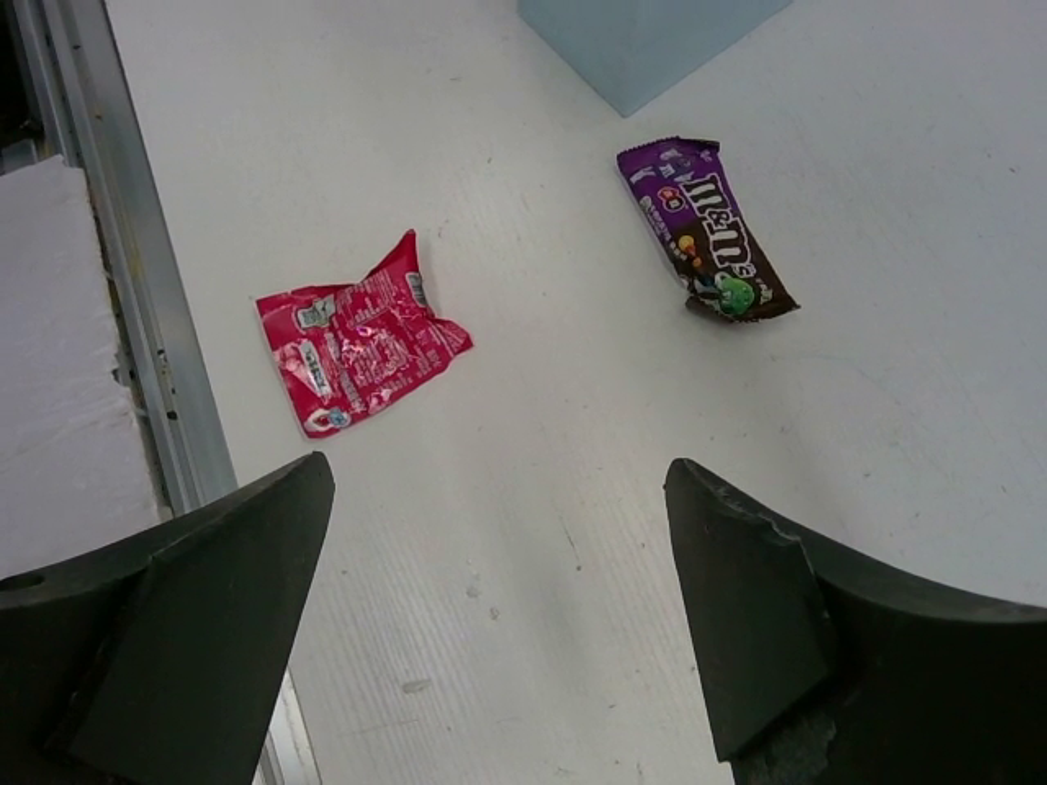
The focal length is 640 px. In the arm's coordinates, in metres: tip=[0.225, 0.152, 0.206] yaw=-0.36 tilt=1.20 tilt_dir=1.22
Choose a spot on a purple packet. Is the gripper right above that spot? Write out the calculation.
Purple packet: at (707, 229)
Going straight down, the gripper lands at: (520, 547)
Error right in the picture ≈ 0.103 m
Error up in the picture ≈ 0.167 m
Picture right, in the arm's axes = (cos(yaw), sin(yaw)) = (cos(-0.36), sin(-0.36)) = (0.936, -0.352)
Picture up, in the arm's axes = (-sin(yaw), cos(yaw)) = (0.352, 0.936)
Move = error right · picture right + error up · picture up = 0.103 · (0.936, -0.352) + 0.167 · (0.352, 0.936) = (0.155, 0.120) m
Target = tip + move = (0.225, 0.152) + (0.155, 0.120) = (0.380, 0.272) m
Length of the move = √(0.155² + 0.120²) = 0.196 m
Lined up (within 0.02 m)? 0.196 ≥ 0.02, so no
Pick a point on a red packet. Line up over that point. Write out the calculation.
Red packet: at (362, 350)
Going straight down, the gripper lands at: (520, 547)
Error right in the picture ≈ -0.086 m
Error up in the picture ≈ 0.104 m
Picture right, in the arm's axes = (cos(yaw), sin(yaw)) = (cos(-0.36), sin(-0.36)) = (0.936, -0.352)
Picture up, in the arm's axes = (-sin(yaw), cos(yaw)) = (0.352, 0.936)
Move = error right · picture right + error up · picture up = -0.086 · (0.936, -0.352) + 0.104 · (0.352, 0.936) = (-0.044, 0.128) m
Target = tip + move = (0.225, 0.152) + (-0.044, 0.128) = (0.181, 0.280) m
Length of the move = √((-0.044)² + 0.128²) = 0.135 m
Lined up already (within 0.02 m)? 0.135 ≥ 0.02, so no
